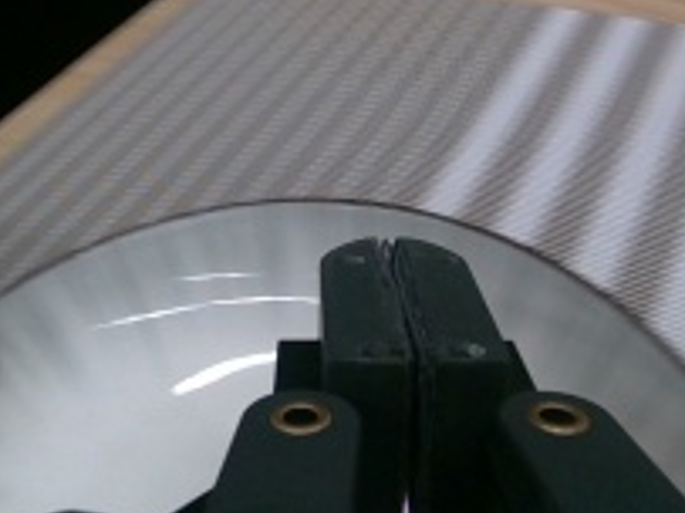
Of the two, pixel (652, 396) and pixel (605, 221), which one is farther back?
Answer: I think pixel (605, 221).
Next: pixel (612, 362) or pixel (646, 477), which is closer to the camera?
Answer: Pixel (646, 477) is nearer.
please estimate depth for pixel (592, 291)
Answer: It's 0.140 meters away.
I want to know how far pixel (28, 194) is from the camera.
Answer: Approximately 0.244 meters.
What's the camera's distance to pixel (21, 494)?
Answer: Looks like 0.159 meters.
